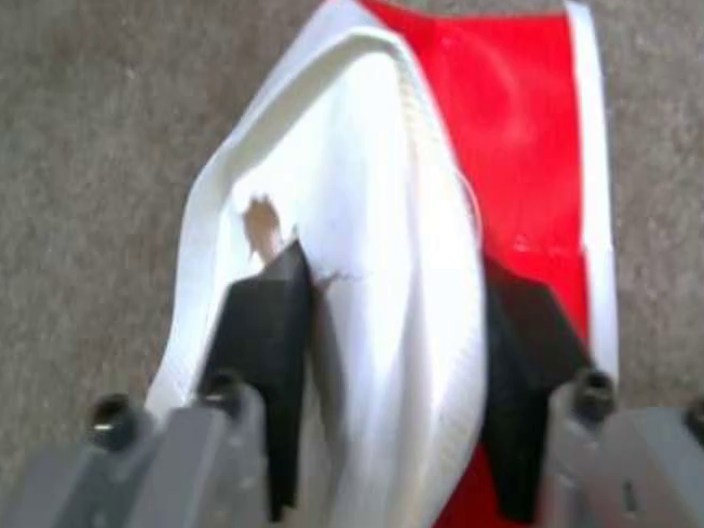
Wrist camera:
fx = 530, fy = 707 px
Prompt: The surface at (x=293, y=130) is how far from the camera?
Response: 13.6 cm.

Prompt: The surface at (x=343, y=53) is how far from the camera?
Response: 12.8 cm.

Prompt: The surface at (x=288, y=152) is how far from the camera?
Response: 13.5 cm.

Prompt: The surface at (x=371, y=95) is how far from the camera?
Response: 12.5 cm.

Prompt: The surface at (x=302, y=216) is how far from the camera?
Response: 12.9 cm.

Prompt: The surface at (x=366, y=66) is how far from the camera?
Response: 12.8 cm.

